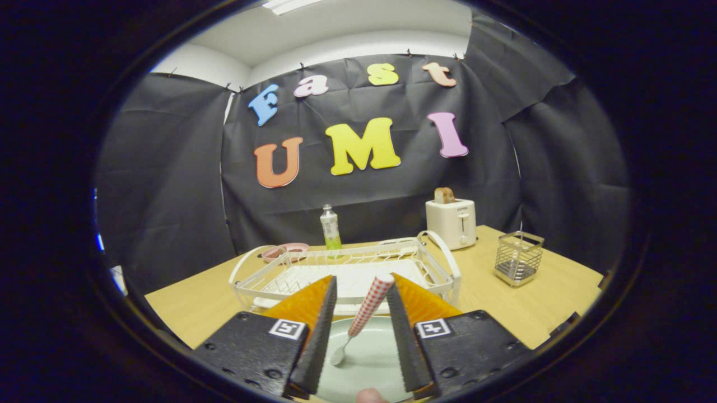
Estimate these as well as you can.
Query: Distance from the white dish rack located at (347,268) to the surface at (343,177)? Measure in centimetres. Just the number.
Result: 52.5
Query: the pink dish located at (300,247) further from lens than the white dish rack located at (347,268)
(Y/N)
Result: Y.
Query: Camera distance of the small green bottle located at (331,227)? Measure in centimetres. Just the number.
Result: 59.8
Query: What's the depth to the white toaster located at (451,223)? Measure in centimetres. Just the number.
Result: 49.6
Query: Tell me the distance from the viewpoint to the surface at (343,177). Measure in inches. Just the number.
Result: 33.6
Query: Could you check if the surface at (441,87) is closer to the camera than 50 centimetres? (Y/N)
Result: N.
